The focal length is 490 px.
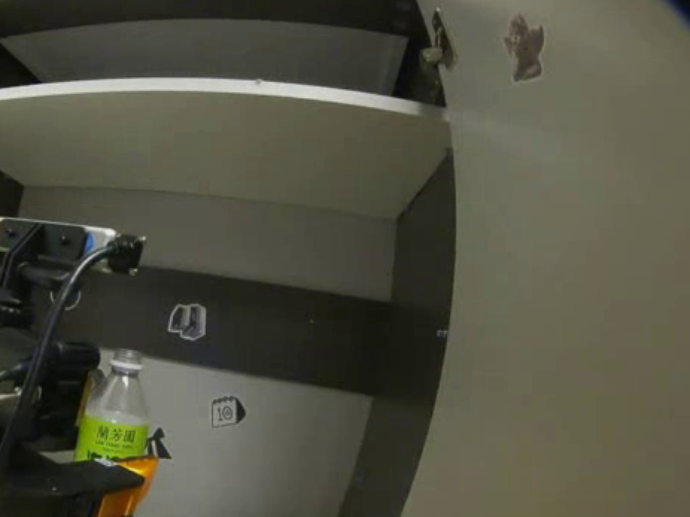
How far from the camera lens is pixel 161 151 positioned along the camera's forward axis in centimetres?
43.5

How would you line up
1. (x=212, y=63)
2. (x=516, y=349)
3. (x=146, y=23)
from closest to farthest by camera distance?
(x=516, y=349) < (x=146, y=23) < (x=212, y=63)

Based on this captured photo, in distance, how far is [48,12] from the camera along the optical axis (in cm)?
38.3

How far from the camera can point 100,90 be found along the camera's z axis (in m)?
0.32

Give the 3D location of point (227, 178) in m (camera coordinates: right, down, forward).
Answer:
(-0.121, -0.099, 0.502)

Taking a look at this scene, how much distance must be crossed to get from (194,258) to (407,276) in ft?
0.80

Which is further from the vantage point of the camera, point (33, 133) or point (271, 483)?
point (271, 483)

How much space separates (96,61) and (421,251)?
46.0 centimetres

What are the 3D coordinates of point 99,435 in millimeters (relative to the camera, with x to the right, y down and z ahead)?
(-203, 174, 341)

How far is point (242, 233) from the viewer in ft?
1.81

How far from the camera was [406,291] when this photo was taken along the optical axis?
19.16 inches

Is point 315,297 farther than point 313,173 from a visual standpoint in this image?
Yes

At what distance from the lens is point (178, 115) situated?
36.8cm

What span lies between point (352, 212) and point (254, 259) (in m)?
0.14

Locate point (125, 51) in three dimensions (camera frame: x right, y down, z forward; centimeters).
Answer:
(-22.5, -29.8, 49.4)

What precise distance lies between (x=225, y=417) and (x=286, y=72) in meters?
0.48

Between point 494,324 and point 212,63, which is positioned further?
point 212,63

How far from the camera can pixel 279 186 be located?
0.52 m

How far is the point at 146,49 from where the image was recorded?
0.50m

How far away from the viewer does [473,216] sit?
0.28 m

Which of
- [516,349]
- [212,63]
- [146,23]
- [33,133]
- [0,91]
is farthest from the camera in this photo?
[212,63]

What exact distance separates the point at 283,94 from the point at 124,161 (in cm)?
22.0

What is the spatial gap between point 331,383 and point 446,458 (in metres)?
0.30
